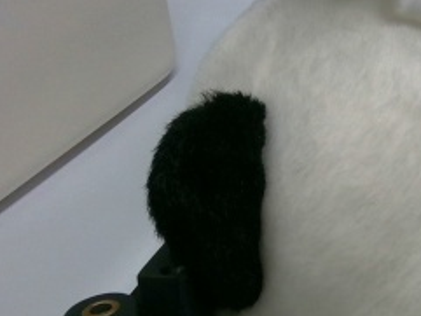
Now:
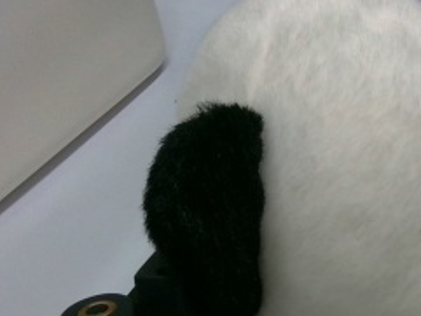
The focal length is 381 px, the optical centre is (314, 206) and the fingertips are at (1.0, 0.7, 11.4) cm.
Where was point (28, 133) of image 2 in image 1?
[32, 136]
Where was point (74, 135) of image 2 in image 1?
[77, 139]
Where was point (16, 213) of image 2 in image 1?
[13, 215]
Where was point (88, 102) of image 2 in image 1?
[94, 107]
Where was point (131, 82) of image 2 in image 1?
[139, 89]
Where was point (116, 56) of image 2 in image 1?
[127, 63]
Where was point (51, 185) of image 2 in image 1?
[50, 189]
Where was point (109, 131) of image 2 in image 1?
[112, 137]
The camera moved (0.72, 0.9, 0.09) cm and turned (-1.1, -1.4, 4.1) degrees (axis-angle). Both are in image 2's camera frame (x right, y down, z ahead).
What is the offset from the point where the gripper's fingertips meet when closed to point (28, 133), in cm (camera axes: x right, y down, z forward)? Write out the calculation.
Match in image 1: (32, 136)
Lens distortion: small
Without the rotation = (32, 136) rotated by (1.1, 1.4, -4.1) degrees = (41, 149)
Shift in y = 149 - 133 = 16 px
Pixels from centre = 149 - 206 = -57 px
Depth = (focal length * move down - pixels from centre * move ahead) / shift = (381 * 0.9 - (-57) * 0.09) / 16 = (342.9 - (-5.13)) / 16 = 348.03 / 16 = 21.8 cm
Right of the camera ~ -16.6 cm
Down from the camera ~ -4.2 cm
From the fingertips = (right, down, depth) - fingertips = (-16.6, -4.2, 21.8) - (1.0, 0.7, 11.4) = (-17.6, -4.9, 10.4) cm
Between the fingers? no
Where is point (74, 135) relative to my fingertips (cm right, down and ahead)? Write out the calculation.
Match in image 1: (77, 139)
Lens distortion: small
Without the rotation = (77, 139) rotated by (1.1, 1.4, -4.1) degrees = (85, 149)
Shift in y = 149 - 135 = 14 px
Pixels from centre = 149 - 206 = -57 px
Depth = (focal length * move down - pixels from centre * move ahead) / shift = (381 * 0.9 - (-57) * 0.09) / 14 = (342.9 - (-5.13)) / 14 = 348.03 / 14 = 24.9 cm
Right of the camera ~ -15.9 cm
Down from the camera ~ -4.7 cm
From the fingertips = (right, down, depth) - fingertips = (-15.9, -4.7, 24.9) - (1.0, 0.7, 11.4) = (-16.9, -5.4, 13.5) cm
Between the fingers? no
